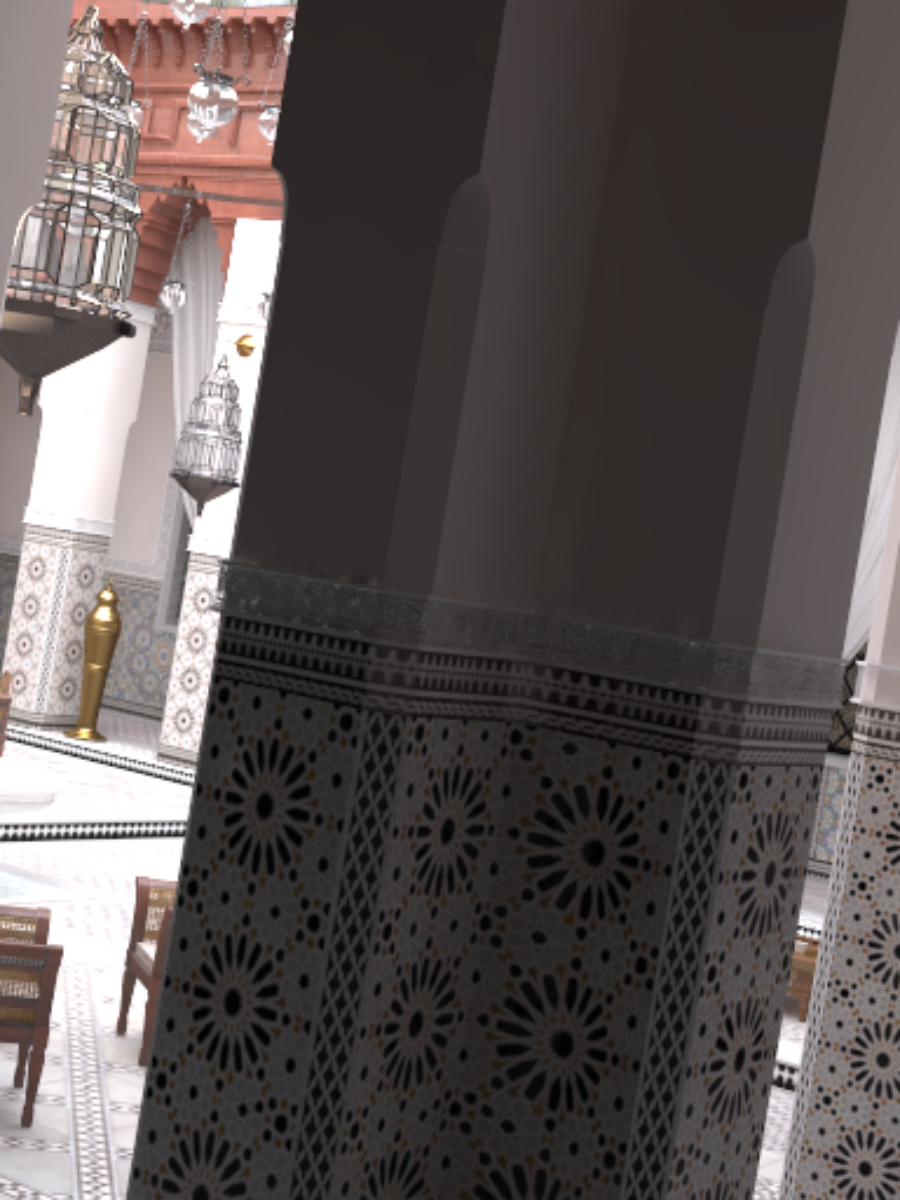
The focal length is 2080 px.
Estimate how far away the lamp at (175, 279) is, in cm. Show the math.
Edge pixels: (186, 184), (170, 314)
Physical size ≈ 38.7 cm
Apparent size = √((186 − 170)² + (314 − 184)²) = 131 px
Distance from the camera = focal length × physical size / apparent size = 2080 × 38.7 / 131 = 614.5 cm
